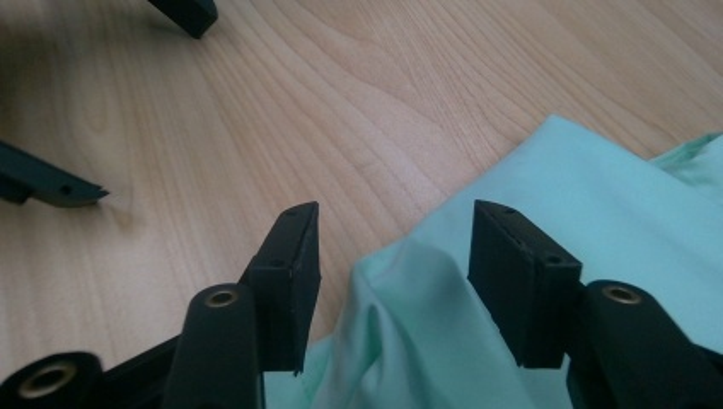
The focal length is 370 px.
Estimate the camera's range to pixel [341, 33]. Measure in inches. Answer in a sentence.
The depth at pixel [341, 33] is 7.3 inches.
Estimate the camera's range to the cloth located at [597, 222]. Measure in inches. Answer in a sentence.
The depth at the cloth located at [597, 222] is 5.9 inches.
Estimate the camera's range to pixel [384, 234]. Measure in inches. Answer in a sentence.
The depth at pixel [384, 234] is 5.6 inches.
Estimate the camera's range to pixel [572, 24]. Measure in inches. Answer in a sentence.
The depth at pixel [572, 24] is 7.8 inches.
Estimate the camera's range to pixel [113, 384]. Measure in inches. Answer in a sentence.
The depth at pixel [113, 384] is 2.3 inches.
